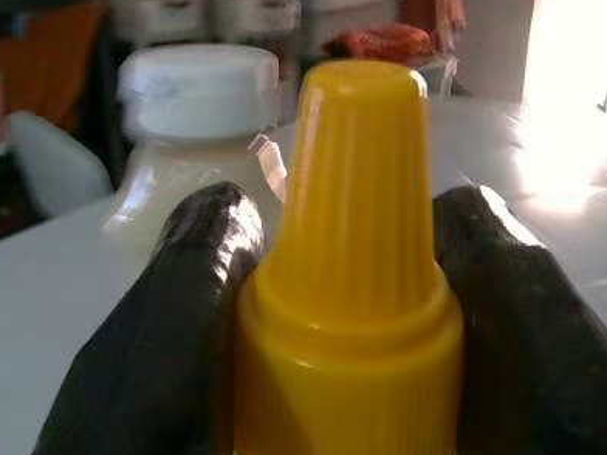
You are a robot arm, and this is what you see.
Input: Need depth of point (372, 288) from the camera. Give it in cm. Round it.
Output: Estimated at 7 centimeters.
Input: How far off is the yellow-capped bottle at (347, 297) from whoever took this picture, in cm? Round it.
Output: Looks like 7 centimeters.
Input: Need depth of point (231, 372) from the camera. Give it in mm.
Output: Roughly 73 millimeters.
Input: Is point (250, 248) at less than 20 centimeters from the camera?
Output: yes
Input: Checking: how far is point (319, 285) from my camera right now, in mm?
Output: It's about 68 millimeters away.
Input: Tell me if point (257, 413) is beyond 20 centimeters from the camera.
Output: no
